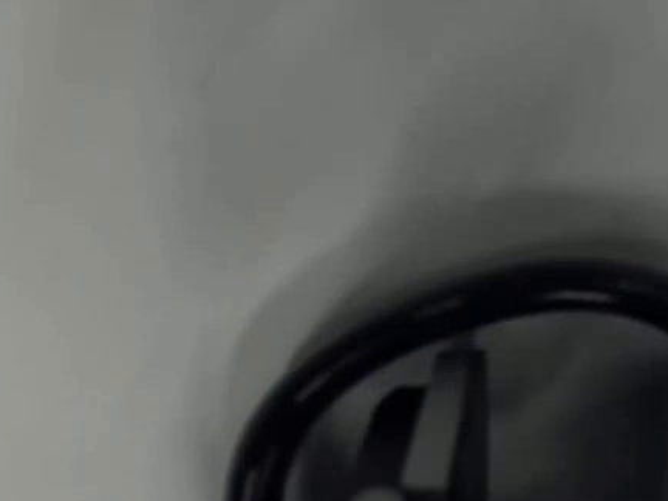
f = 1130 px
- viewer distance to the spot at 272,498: 17.2 cm
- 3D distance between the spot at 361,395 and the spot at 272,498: 2.0 cm
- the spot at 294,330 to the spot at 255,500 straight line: 2.5 cm
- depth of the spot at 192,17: 15.3 cm
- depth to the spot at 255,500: 17.2 cm
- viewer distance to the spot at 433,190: 16.3 cm
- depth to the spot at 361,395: 17.3 cm
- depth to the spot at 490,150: 16.0 cm
